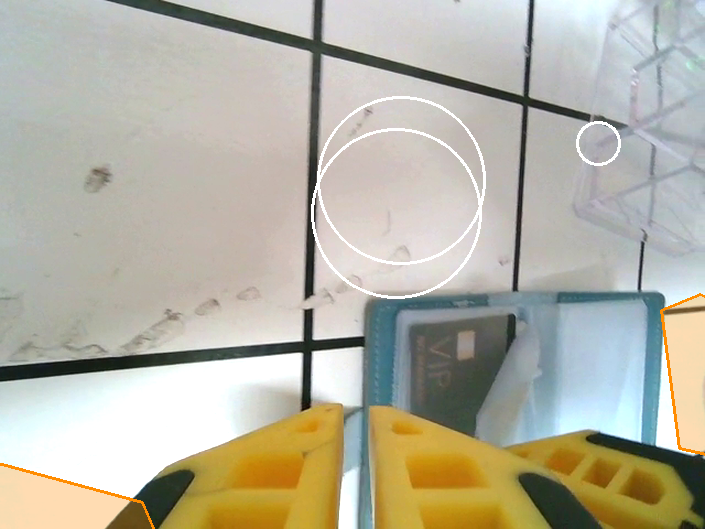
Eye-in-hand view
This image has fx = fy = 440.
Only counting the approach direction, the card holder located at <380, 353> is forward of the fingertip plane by 6.2 centimetres.
